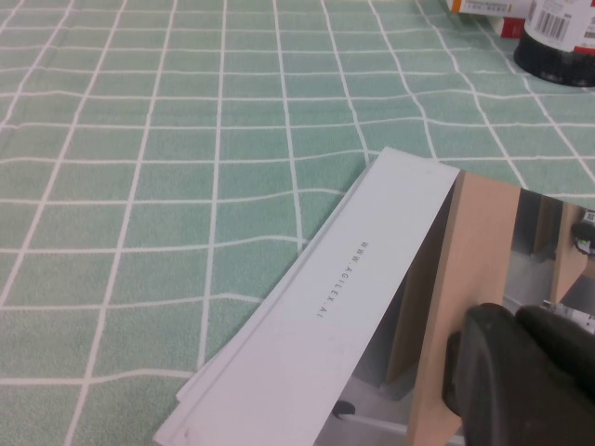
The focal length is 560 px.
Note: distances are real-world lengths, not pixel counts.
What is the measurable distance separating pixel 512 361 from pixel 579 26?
42.9cm

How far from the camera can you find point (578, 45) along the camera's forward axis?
1.448 feet

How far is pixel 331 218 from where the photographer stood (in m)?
0.314

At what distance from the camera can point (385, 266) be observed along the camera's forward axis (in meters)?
0.283

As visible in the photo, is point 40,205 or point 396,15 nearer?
point 40,205

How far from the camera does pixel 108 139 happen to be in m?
0.381

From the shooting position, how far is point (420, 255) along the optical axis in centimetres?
28.9

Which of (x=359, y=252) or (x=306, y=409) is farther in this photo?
(x=359, y=252)

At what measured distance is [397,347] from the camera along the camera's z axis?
0.253 metres

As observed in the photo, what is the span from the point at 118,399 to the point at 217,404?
43 millimetres

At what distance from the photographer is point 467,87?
451 mm

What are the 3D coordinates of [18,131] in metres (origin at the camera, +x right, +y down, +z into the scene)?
(-0.185, -0.067, 0.384)

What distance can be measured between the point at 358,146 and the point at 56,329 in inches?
8.68

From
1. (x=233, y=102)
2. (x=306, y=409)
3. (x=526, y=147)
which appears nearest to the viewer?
(x=306, y=409)

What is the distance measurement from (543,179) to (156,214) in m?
0.242

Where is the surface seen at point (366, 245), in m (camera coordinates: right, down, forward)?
(0.039, 0.008, 0.292)

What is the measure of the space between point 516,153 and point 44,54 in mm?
378

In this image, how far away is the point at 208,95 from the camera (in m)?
0.430

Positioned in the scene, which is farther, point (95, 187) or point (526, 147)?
point (526, 147)

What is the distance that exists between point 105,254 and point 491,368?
9.86 inches

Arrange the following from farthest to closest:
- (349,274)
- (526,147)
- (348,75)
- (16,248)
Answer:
(348,75) > (526,147) > (16,248) > (349,274)

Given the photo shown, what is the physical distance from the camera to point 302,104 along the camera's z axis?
42.4cm

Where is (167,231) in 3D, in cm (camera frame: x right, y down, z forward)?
(-6.9, 0.1, 31.5)
